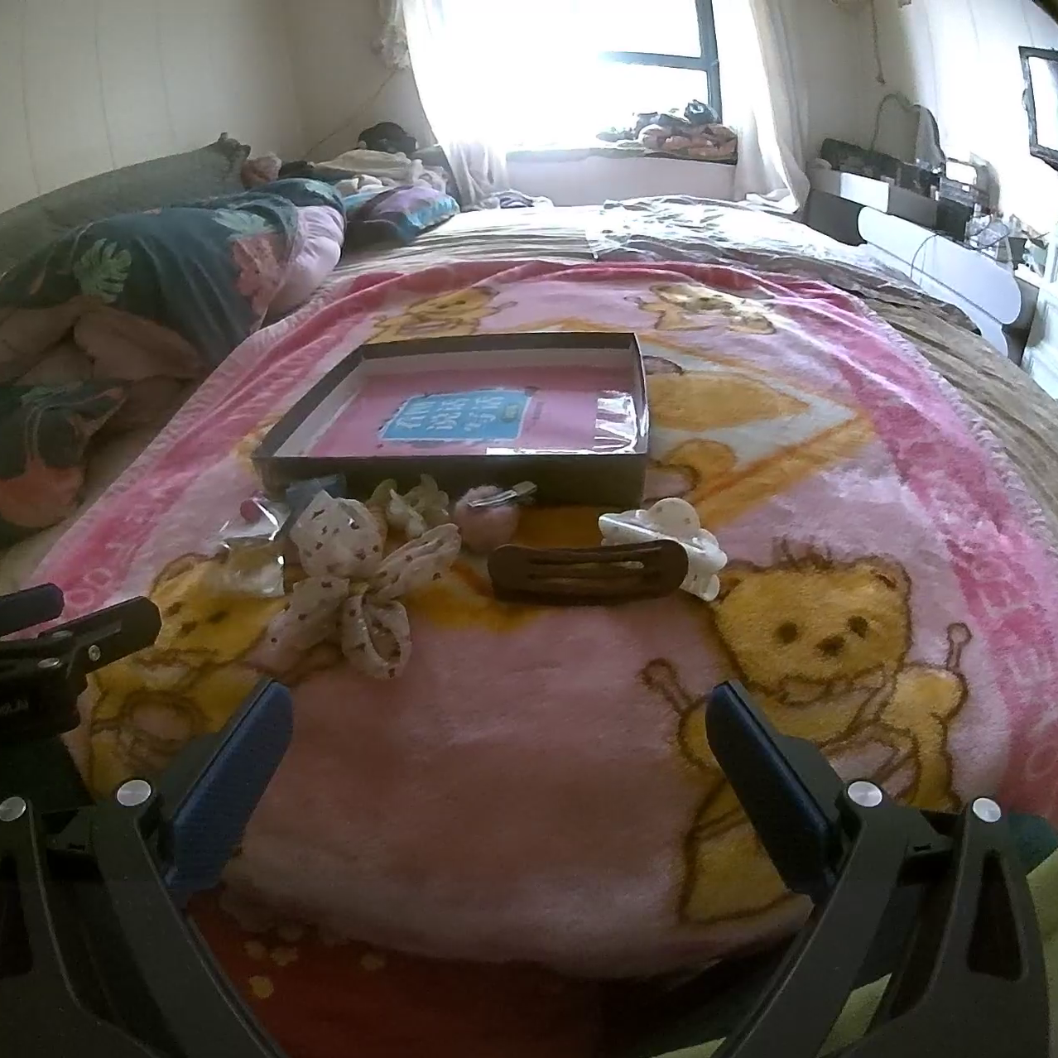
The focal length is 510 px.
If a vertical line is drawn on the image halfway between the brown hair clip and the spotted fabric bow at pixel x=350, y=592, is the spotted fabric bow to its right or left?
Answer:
left
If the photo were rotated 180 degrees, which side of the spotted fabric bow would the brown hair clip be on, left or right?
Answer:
left
